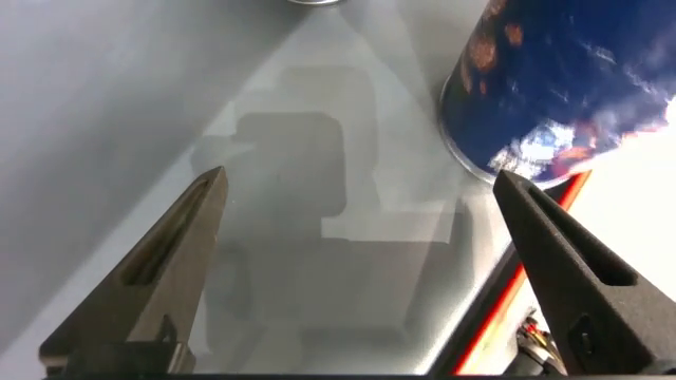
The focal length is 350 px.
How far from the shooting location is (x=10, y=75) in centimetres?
17.3

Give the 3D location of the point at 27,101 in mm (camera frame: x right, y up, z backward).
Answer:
(-154, 47, -168)

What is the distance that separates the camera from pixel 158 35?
0.173 meters

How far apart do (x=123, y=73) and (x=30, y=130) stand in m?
0.052

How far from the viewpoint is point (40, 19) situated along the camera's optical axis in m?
0.180

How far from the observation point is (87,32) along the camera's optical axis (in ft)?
0.578

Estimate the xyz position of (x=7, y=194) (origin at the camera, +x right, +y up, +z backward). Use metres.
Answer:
(-0.152, 0.000, -0.156)

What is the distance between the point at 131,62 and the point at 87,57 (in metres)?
0.025

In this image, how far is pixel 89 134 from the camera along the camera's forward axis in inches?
6.40

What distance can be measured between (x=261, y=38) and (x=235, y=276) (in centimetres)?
11.4

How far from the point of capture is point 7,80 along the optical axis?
172 millimetres

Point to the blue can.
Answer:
[559,86]

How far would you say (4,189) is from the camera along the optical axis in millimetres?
156

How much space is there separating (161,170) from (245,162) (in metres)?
0.040

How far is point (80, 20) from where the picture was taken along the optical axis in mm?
178
